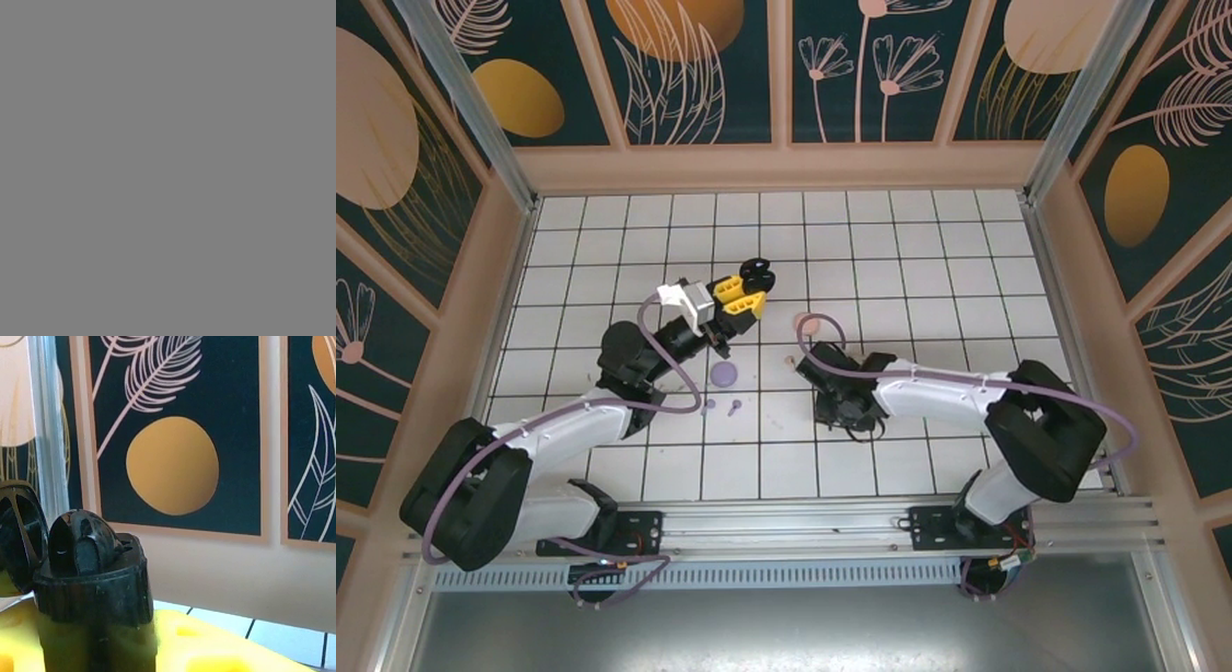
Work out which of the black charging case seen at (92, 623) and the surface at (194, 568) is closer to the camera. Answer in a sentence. The black charging case seen at (92, 623) sits closer.
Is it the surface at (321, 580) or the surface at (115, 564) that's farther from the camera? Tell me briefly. the surface at (321, 580)
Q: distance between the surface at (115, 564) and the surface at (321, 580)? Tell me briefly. Best guess: 722 mm.
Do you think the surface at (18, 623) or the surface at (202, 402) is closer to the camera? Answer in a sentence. The nearer one is the surface at (18, 623).
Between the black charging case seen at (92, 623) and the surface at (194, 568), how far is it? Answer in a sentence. It comes to 762 mm.
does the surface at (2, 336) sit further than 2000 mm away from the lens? Nope.
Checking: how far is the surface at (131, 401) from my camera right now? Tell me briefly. Approximately 787 mm.
